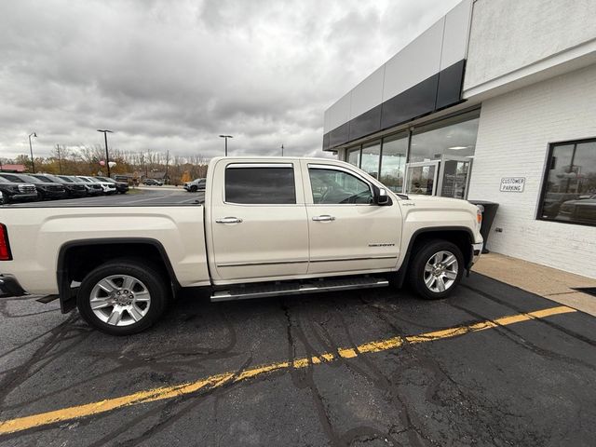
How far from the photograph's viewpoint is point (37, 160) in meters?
65.8

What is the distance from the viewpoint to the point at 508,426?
6.19 feet

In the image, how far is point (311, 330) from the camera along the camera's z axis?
3068mm

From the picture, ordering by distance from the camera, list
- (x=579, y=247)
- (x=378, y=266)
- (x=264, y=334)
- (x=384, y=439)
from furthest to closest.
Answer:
(x=579, y=247)
(x=378, y=266)
(x=264, y=334)
(x=384, y=439)

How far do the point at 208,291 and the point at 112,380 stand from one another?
6.04 ft

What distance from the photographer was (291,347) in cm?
274

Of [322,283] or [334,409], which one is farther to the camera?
[322,283]

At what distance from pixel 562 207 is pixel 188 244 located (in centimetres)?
716

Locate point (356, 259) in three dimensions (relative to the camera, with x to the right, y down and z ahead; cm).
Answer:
(76, 47, 343)

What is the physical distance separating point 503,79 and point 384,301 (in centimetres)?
577

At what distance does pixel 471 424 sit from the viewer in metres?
1.90

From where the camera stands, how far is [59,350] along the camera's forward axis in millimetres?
2666

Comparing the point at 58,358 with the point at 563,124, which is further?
the point at 563,124

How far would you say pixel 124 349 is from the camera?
106 inches

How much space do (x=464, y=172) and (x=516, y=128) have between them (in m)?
1.65

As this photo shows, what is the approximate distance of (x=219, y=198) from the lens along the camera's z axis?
3.02 m

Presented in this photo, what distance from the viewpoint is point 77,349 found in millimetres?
2688

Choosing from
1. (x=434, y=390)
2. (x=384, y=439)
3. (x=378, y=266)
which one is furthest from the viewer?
(x=378, y=266)

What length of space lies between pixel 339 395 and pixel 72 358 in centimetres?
255

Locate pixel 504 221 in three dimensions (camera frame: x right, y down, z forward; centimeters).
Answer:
(504, -6, 645)

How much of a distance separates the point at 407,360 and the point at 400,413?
0.64 meters

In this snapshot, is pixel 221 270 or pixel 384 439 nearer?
pixel 384 439

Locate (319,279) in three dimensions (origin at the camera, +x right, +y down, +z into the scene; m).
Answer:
(0.30, 0.76, 3.57)
